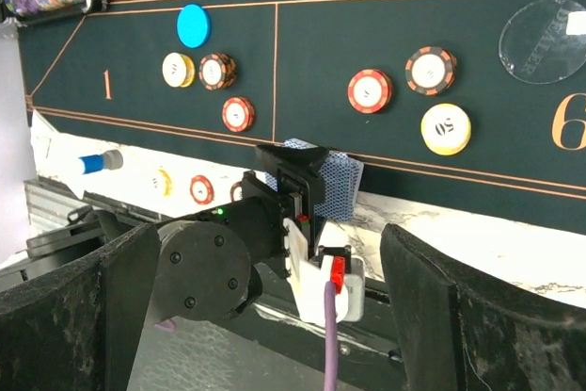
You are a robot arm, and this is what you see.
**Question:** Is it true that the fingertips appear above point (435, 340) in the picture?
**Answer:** Yes.

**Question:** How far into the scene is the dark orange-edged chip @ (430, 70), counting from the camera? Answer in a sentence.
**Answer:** The depth is 34.7 centimeters.

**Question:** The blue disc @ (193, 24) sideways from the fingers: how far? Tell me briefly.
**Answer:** 10.6 centimeters left or so.

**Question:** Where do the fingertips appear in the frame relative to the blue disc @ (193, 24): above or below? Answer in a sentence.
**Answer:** In the frame, the fingertips are below the blue disc @ (193, 24).

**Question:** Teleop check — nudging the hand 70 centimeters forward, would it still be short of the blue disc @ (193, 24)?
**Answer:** No.

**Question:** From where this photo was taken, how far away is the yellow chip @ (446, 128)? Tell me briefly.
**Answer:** Somewhere near 35.1 centimeters.

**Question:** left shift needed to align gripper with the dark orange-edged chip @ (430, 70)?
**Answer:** No.

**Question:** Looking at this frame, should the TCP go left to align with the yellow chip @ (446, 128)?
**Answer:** No.

